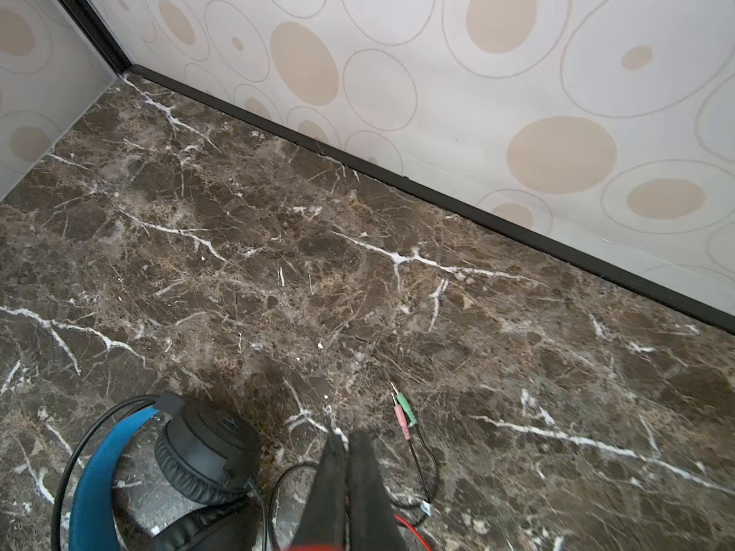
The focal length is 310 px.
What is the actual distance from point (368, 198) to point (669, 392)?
41.7 centimetres

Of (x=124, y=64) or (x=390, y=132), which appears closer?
(x=390, y=132)

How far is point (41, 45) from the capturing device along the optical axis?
47.5 centimetres

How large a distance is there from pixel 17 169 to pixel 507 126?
2.603 ft

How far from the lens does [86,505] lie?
0.301 metres

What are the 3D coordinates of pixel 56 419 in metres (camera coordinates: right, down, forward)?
(-0.381, 0.165, 0.355)

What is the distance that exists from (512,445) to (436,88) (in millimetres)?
383

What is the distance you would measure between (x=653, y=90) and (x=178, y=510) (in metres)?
0.592

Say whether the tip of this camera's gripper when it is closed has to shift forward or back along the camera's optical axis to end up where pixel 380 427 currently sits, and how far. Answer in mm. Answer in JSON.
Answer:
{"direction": "forward", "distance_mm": 262}

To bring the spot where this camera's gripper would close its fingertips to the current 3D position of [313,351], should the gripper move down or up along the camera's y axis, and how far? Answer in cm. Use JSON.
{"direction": "down", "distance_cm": 3.9}

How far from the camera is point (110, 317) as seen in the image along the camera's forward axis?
0.395 meters

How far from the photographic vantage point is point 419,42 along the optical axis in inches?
12.62

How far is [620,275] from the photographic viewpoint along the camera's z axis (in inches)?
17.07

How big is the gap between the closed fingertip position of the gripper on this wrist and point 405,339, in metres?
0.301

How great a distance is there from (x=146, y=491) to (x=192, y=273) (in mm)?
244

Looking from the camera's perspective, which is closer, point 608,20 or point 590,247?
point 608,20

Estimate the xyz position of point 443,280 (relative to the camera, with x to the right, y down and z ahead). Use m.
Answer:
(0.098, 0.006, 0.414)

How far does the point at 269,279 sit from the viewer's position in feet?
1.357

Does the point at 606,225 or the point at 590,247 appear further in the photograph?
the point at 590,247

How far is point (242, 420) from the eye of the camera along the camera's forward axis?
0.335 meters

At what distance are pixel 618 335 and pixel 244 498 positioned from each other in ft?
1.479

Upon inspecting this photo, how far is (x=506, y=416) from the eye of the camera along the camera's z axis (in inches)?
14.26

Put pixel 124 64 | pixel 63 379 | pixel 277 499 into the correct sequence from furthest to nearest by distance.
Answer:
pixel 124 64
pixel 63 379
pixel 277 499

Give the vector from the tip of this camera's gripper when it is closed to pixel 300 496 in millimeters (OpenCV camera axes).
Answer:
(-67, 176, 240)

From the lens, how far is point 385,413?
1.188 feet

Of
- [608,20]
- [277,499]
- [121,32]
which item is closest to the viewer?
[608,20]

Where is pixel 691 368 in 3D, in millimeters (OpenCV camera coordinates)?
(371, 99, 381)
